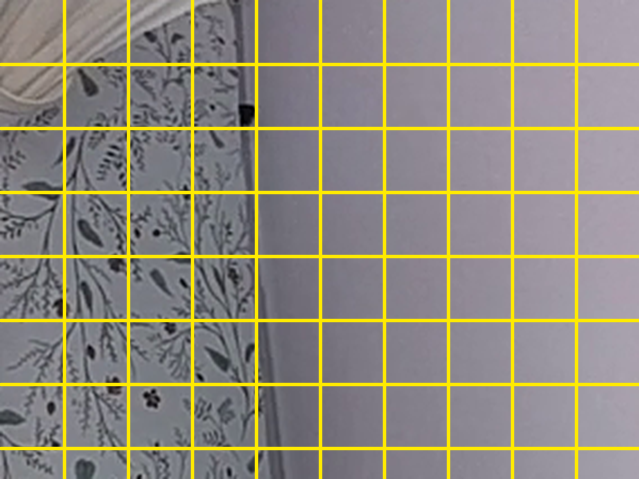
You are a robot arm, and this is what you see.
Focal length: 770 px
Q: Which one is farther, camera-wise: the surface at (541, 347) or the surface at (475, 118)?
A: The surface at (475, 118).
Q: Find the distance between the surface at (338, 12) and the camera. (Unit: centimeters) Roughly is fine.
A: ~84 cm.
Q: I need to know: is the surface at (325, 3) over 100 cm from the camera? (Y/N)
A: N.
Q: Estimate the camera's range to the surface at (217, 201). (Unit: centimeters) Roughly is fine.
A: ~77 cm.
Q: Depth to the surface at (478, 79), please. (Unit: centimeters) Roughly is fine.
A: ~71 cm.
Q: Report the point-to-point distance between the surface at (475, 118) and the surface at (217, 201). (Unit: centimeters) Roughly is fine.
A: ~27 cm.
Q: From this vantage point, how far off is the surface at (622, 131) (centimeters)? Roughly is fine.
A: ~61 cm.
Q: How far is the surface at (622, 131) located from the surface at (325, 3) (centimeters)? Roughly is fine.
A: ~40 cm.
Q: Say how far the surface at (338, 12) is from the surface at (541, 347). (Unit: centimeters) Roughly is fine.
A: ~45 cm.
